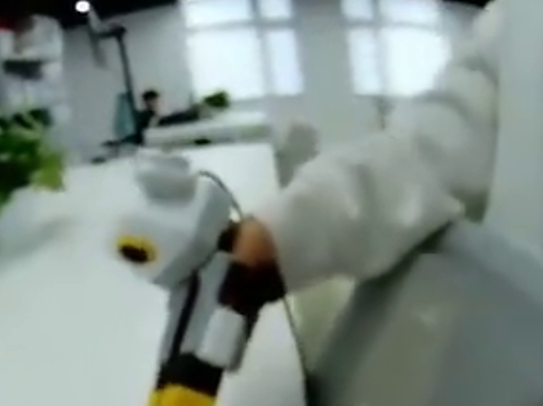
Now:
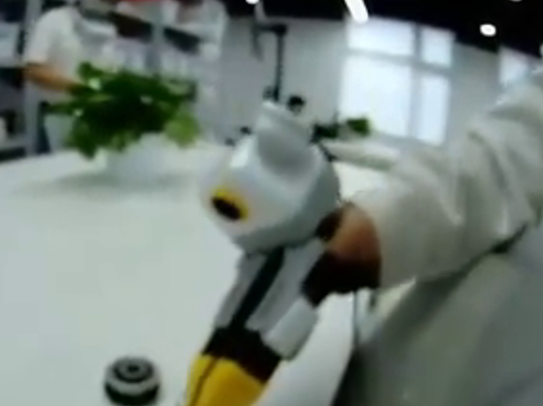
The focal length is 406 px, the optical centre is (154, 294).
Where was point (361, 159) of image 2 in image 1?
[228, 135]
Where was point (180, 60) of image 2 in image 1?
[26, 89]
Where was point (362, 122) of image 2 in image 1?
[220, 97]
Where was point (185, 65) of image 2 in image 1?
[33, 92]
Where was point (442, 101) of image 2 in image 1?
[293, 53]
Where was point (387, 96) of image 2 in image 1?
[237, 63]
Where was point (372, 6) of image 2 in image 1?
out of view
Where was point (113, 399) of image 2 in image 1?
out of view
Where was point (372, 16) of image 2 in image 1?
out of view
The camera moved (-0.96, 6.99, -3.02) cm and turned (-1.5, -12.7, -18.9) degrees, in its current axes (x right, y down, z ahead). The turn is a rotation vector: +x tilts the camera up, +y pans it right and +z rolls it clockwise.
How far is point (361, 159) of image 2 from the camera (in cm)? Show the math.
Same point in image 1: (228, 135)
Lens distortion: too large to triangulate
Depth ≈ 281.7 cm
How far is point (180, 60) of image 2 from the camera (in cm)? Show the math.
Same point in image 1: (26, 89)
Lens distortion: too large to triangulate
Depth ≈ 365.3 cm
